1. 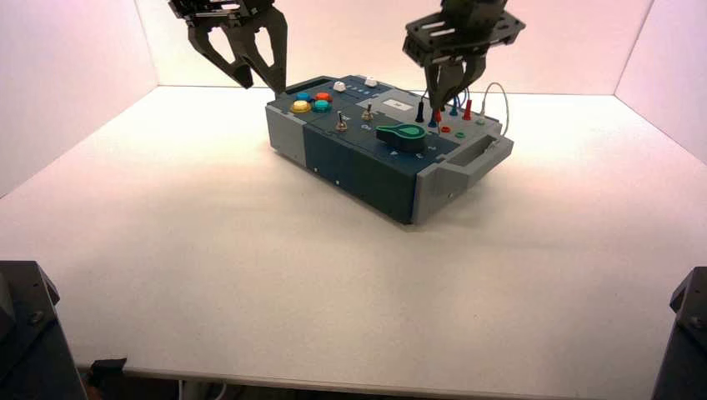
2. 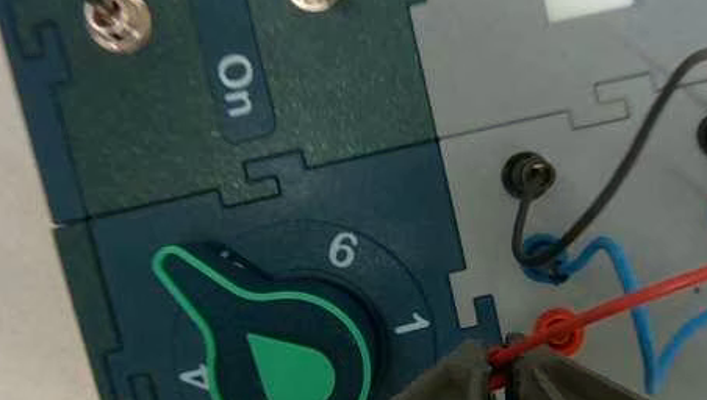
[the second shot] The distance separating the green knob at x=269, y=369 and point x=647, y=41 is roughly 133 mm.
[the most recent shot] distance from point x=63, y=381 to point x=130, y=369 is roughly 113 mm
